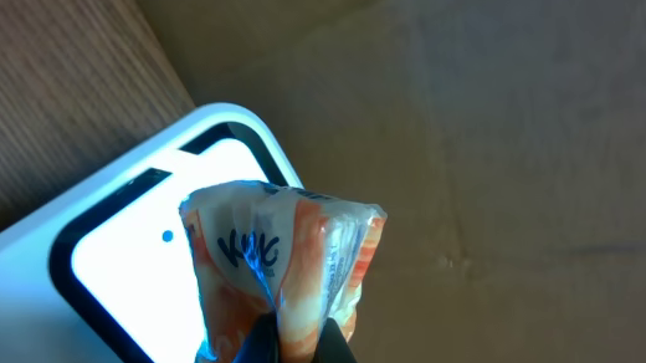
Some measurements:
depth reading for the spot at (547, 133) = 7in
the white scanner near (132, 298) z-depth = 5in
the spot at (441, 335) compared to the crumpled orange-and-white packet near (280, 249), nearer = The crumpled orange-and-white packet near (280, 249)
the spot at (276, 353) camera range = 3in
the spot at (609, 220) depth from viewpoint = 7in
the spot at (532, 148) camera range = 7in
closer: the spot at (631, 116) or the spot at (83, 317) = The spot at (83, 317)
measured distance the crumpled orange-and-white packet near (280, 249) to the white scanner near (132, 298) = 3in
